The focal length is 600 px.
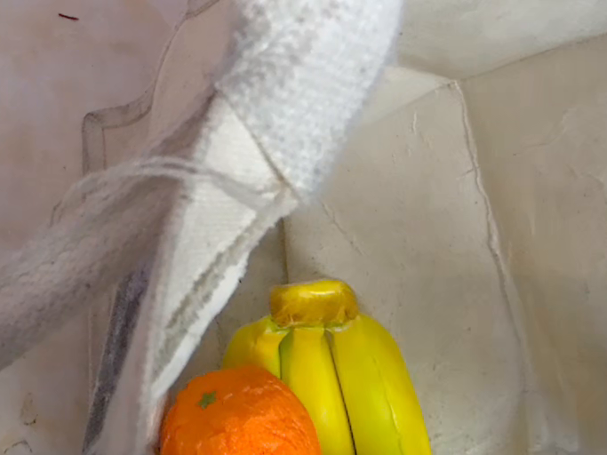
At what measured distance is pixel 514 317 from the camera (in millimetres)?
336

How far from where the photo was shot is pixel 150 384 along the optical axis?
0.079m

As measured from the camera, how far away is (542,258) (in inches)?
12.75

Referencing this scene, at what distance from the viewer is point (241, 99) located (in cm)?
8.4

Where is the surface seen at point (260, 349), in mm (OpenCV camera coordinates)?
(-24, 57, 318)

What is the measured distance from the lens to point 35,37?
13.55 inches

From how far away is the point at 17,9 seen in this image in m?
0.342

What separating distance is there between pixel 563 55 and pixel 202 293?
25.6 centimetres

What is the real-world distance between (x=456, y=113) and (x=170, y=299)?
0.910 ft

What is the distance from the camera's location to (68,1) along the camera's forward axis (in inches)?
14.39

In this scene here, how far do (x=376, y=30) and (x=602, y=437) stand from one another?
0.880 feet

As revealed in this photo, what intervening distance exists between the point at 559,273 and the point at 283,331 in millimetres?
122

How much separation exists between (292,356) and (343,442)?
0.042m

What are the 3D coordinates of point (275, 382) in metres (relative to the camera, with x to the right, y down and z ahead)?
(-0.016, 0.066, 0.294)

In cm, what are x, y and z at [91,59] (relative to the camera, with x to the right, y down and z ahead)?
(-13.6, -10.3, 36.4)

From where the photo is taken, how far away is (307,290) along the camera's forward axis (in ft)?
1.064

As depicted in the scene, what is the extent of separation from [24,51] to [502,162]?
10.64 inches

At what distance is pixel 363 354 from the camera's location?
0.331 m
